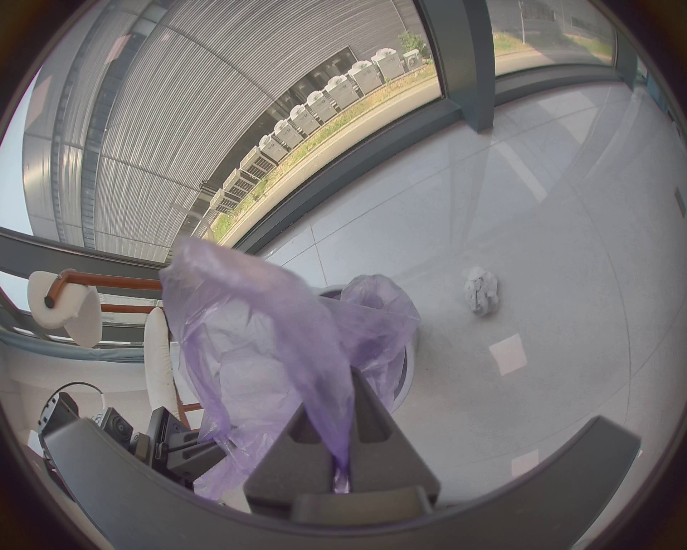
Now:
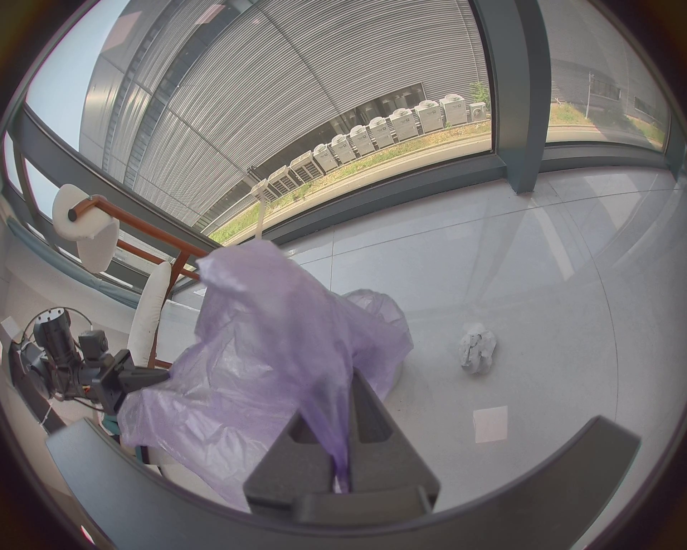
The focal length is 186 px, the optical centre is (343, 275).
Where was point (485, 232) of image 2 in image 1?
[456, 178]
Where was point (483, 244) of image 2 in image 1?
[457, 189]
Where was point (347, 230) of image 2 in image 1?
[319, 213]
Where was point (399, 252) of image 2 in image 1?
[379, 220]
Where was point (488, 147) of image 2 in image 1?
[438, 94]
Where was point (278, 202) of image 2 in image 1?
[241, 207]
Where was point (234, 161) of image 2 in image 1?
[184, 182]
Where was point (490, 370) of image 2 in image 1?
[498, 307]
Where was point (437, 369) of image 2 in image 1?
[449, 320]
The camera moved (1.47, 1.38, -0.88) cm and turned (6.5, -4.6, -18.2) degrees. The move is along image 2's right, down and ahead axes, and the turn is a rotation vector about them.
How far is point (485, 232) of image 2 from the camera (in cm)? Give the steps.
In image 1: (456, 178)
Lens distortion: too large to triangulate
Estimated depth ≈ 41.3 cm
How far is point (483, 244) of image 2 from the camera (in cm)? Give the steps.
In image 1: (457, 189)
Lens distortion: too large to triangulate
Estimated depth ≈ 40.7 cm
